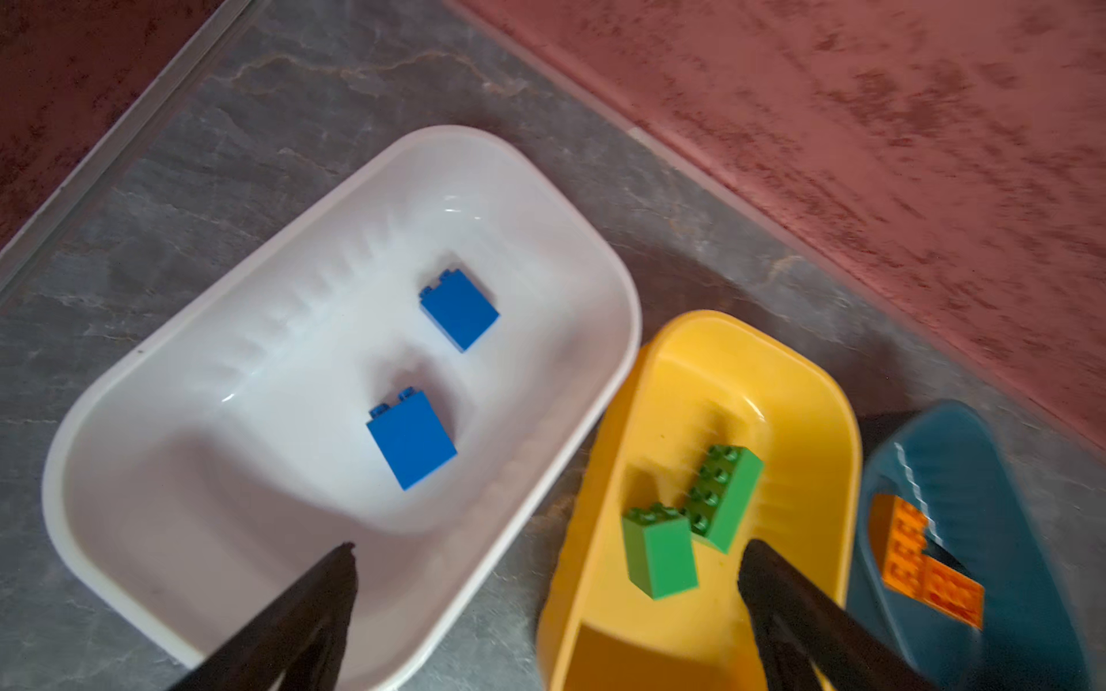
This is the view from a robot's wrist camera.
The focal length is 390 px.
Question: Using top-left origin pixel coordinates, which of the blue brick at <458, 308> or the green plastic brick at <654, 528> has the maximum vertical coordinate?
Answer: The green plastic brick.

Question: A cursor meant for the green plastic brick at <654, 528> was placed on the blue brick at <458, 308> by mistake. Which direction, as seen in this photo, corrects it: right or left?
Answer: Right.

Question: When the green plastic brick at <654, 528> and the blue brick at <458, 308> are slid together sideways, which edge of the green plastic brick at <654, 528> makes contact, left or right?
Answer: Left.

